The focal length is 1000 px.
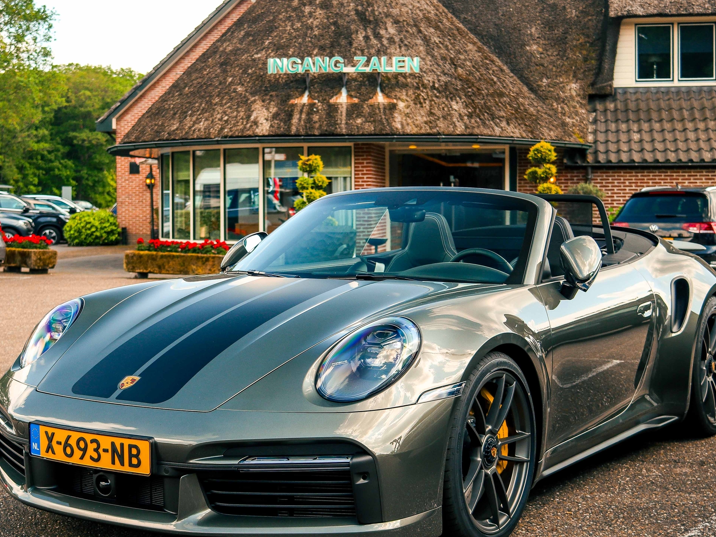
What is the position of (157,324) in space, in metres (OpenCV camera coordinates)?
(-0.79, 0.22, 3.87)

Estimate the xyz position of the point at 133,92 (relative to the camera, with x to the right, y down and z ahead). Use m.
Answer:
(-6.83, -5.37, 29.97)

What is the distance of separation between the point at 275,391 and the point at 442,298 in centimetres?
86

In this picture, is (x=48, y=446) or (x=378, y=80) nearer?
(x=48, y=446)

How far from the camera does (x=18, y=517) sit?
3.98 metres

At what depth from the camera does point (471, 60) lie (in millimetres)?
22247

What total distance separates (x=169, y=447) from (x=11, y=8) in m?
56.9

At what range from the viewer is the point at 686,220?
47.7 ft

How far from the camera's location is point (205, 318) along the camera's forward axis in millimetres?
3845

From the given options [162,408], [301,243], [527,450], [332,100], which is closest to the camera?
[162,408]

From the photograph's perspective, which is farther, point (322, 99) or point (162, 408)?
point (322, 99)

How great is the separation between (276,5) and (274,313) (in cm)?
2012

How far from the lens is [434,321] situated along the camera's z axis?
3.60 meters

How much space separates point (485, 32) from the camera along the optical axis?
81.0ft

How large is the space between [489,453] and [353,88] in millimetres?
17401

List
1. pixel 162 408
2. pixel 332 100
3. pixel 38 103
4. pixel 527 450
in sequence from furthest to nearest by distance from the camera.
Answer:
pixel 38 103 > pixel 332 100 > pixel 527 450 > pixel 162 408

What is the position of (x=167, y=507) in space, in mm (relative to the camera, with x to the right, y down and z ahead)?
(-617, 773, 3207)

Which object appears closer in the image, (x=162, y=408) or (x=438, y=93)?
(x=162, y=408)

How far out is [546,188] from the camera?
19.8 m

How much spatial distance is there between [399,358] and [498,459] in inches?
26.2

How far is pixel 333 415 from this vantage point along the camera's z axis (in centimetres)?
321

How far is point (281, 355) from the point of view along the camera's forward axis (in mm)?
3465

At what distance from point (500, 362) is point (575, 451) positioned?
2.92 feet
